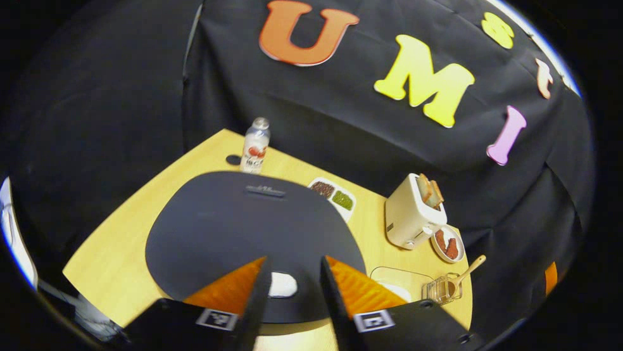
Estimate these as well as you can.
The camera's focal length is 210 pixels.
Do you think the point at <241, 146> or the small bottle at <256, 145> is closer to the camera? That would be the small bottle at <256, 145>.
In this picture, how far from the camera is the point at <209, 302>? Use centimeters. That's 7.5 cm.
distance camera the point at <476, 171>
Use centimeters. About 63.0 cm.
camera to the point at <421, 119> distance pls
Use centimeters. Roughly 61.2 cm from the viewpoint.
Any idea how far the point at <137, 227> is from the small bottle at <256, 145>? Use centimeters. Best guess: 32.9 cm.
